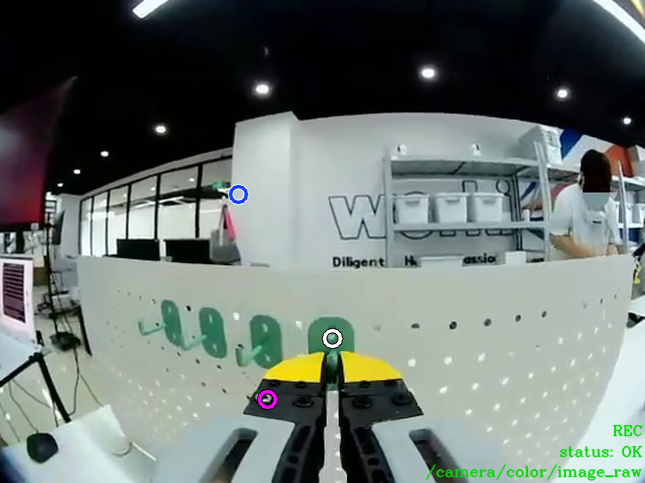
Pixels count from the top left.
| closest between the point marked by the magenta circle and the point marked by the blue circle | The point marked by the magenta circle |
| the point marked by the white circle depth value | 0.13 metres |
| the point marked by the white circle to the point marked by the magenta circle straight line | 0.07 metres |
